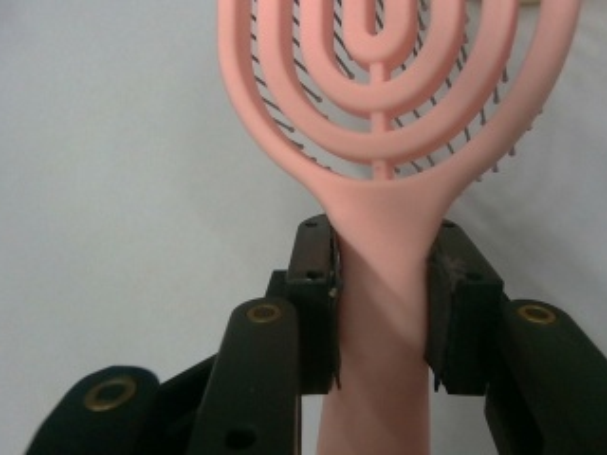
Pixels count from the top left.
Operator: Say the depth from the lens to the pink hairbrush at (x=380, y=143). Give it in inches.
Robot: 2.7 inches.
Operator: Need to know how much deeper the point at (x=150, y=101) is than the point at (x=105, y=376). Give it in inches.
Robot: 5.7 inches.
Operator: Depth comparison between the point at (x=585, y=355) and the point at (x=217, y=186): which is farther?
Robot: The point at (x=217, y=186).
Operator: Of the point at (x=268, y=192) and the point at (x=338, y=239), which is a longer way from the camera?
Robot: The point at (x=268, y=192).
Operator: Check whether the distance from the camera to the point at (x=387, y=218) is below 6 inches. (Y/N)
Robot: Y.
